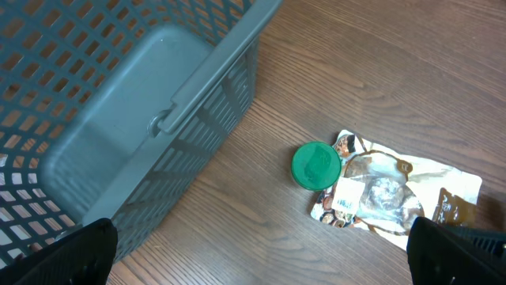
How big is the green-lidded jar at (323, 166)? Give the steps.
True size ≈ 6.6 cm
Edge pixels: (292, 166), (341, 166)
Apparent size = 341 − 292 = 49 px
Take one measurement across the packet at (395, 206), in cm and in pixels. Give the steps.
True size ≈ 13.7 cm
Edge pixels: (385, 237), (413, 155)
Apparent size = √((413 − 385)² + (237 − 155)²) = 87 px
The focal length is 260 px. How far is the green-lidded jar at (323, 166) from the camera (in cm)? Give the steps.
Distance = focal length × true size ÷ apparent size = 260 × 6.6 ÷ 49 = 35.0 cm
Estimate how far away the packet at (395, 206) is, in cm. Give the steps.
Distance = focal length × true size ÷ apparent size = 260 × 13.7 ÷ 87 = 40.9 cm
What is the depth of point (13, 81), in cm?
31.7
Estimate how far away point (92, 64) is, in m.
0.397
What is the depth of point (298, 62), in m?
0.459
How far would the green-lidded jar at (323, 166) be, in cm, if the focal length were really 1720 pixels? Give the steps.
Distance = focal length × true size ÷ apparent size = 1720 × 6.6 ÷ 49 = 231.7 cm
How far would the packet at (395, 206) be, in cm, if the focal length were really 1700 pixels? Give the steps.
Distance = focal length × true size ÷ apparent size = 1700 × 13.7 ÷ 87 = 267.7 cm
